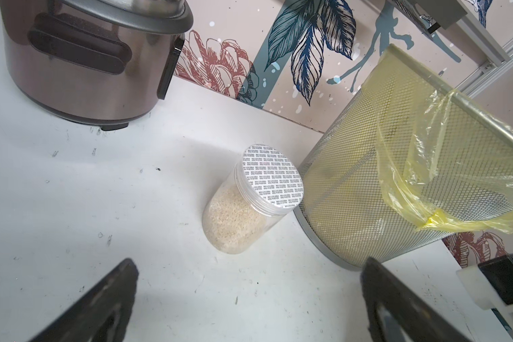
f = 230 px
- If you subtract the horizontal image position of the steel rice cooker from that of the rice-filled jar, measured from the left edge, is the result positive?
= yes
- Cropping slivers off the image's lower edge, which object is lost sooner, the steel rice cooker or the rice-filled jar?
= the rice-filled jar
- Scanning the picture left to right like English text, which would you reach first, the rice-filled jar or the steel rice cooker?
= the steel rice cooker
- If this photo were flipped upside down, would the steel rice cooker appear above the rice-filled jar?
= no
